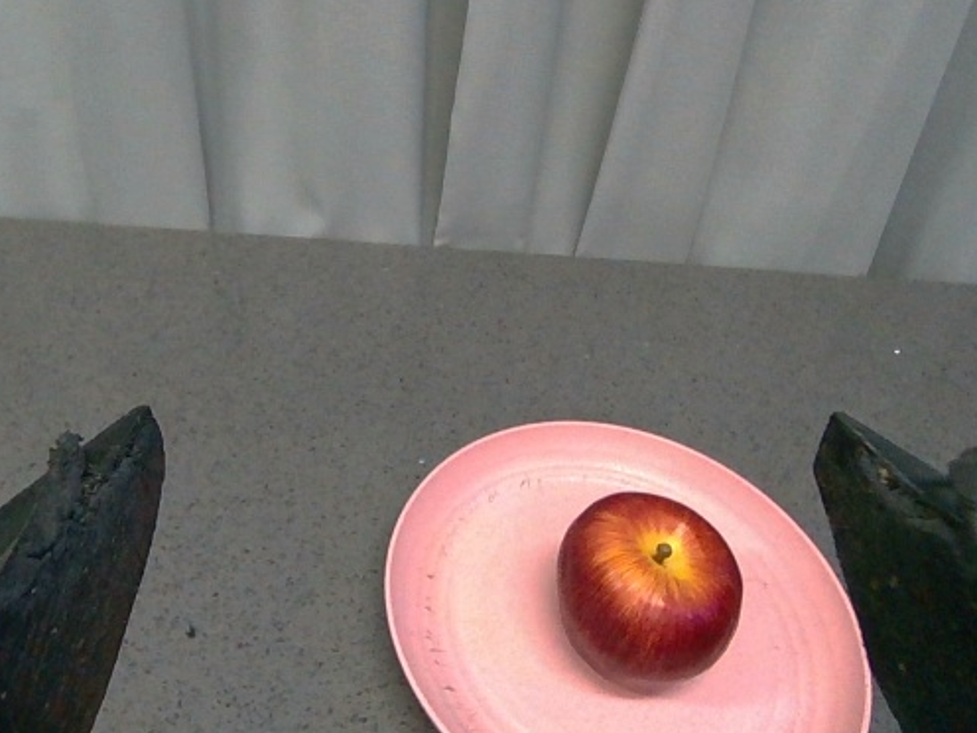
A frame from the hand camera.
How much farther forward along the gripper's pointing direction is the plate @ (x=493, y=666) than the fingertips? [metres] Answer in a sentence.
The forward distance from the fingertips along the gripper's pointing direction to the plate @ (x=493, y=666) is 0.150 metres.

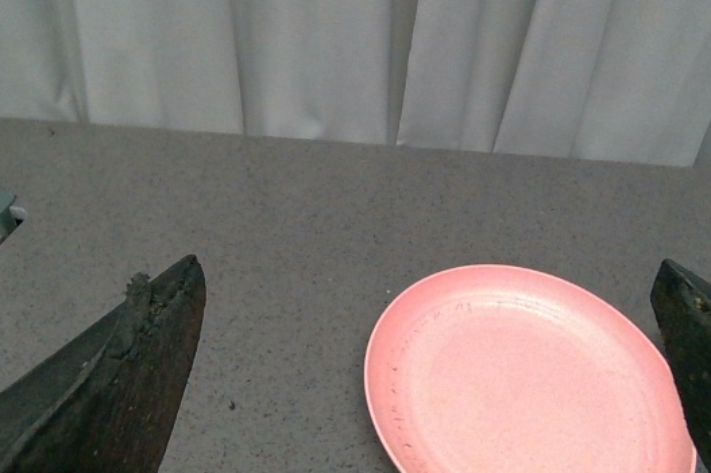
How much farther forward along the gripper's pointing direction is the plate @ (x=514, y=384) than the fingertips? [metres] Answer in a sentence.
The forward distance from the fingertips along the gripper's pointing direction to the plate @ (x=514, y=384) is 0.191 metres.

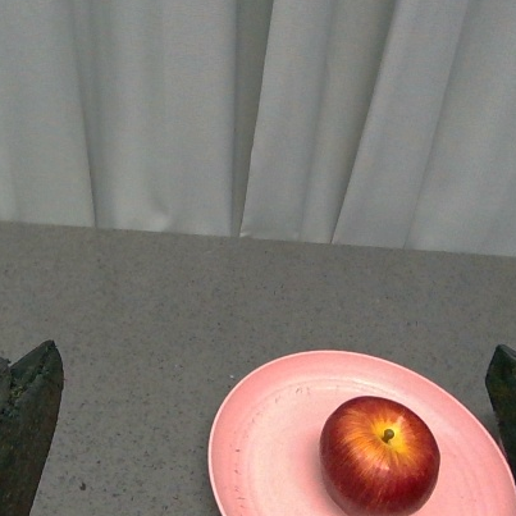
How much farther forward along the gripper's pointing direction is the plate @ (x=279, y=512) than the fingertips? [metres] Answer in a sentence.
The forward distance from the fingertips along the gripper's pointing direction to the plate @ (x=279, y=512) is 0.149 metres.

